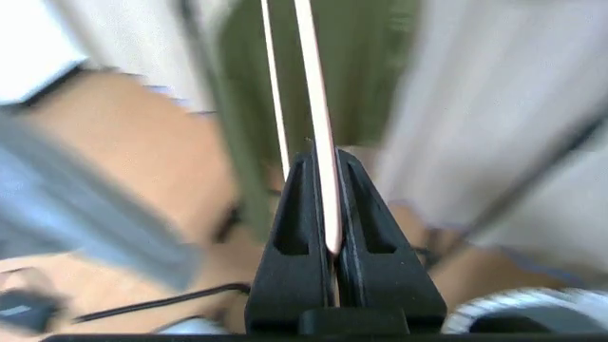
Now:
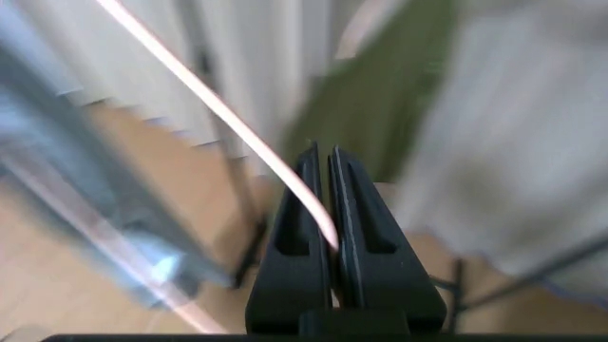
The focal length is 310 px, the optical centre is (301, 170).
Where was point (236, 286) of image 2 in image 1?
[219, 242]
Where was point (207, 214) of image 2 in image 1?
[198, 177]
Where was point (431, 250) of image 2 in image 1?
[408, 220]
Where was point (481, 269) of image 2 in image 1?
[454, 240]
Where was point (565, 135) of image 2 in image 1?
[524, 100]
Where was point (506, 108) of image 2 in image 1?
[469, 72]
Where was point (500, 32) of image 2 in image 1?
out of view
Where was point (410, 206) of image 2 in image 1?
[391, 178]
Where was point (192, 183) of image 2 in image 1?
[186, 149]
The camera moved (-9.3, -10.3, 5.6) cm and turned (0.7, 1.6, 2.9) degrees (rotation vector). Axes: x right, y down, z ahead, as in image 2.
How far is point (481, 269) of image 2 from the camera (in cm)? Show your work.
Same point in image 1: (454, 240)
Lens distortion: small
Corrected for the turn = (454, 240) rotated by (-0.7, -1.6, -2.9) degrees = (447, 235)
Parallax in x = 447 − 481 = -34 px
Pixels from centre = 447 − 301 = 146 px
Depth = (focal length × move right − pixels from centre × move ahead) ÷ parallax = (310 × (-9.3) − 146 × 5.6) ÷ (-34) = (-2883 − 817.6) ÷ (-34) = -3700.6 ÷ (-34) = 108.8 cm
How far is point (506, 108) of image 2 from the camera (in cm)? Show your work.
Same point in image 1: (469, 72)
Lens distortion: small
Corrected for the turn = (469, 72) rotated by (-0.7, -1.6, -2.9) degrees = (452, 70)
Parallax in x = 452 − 506 = -54 px
Pixels from centre = 452 − 301 = 151 px
Depth = (focal length × move right − pixels from centre × move ahead) ÷ parallax = (310 × (-9.3) − 151 × 5.6) ÷ (-54) = (-2883 − 845.6) ÷ (-54) = -3728.6 ÷ (-54) = 69.0 cm
